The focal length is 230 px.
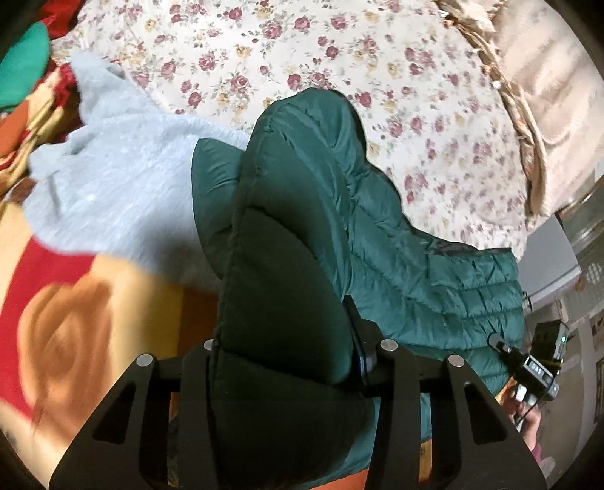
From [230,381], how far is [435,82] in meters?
0.493

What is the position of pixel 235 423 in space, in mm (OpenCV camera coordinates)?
(-18, 50, 51)

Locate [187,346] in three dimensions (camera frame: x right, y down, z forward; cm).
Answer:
(-8.1, 7.2, 14.3)

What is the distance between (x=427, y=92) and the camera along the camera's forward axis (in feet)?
0.993

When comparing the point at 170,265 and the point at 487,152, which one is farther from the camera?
the point at 487,152

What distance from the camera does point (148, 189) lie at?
16.5cm

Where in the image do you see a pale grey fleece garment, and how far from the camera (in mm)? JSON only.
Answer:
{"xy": [113, 170], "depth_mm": 182}

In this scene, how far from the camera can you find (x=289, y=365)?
74 mm

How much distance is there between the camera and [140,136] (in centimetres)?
19.4

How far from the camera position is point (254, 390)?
62 millimetres

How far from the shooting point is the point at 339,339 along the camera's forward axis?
81 millimetres

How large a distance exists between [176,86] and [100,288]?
27.5cm

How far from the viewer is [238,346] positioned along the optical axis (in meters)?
0.074

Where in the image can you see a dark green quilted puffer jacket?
[377,234]

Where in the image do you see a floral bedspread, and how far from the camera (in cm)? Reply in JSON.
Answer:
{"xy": [339, 57], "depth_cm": 26.3}

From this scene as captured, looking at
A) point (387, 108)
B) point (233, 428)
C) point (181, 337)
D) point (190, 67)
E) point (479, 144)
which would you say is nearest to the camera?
point (233, 428)

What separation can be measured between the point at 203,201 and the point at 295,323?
12.1 cm

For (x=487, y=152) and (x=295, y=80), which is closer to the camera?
(x=295, y=80)

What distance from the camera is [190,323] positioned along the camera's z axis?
0.511 ft

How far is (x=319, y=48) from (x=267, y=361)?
15.32 inches
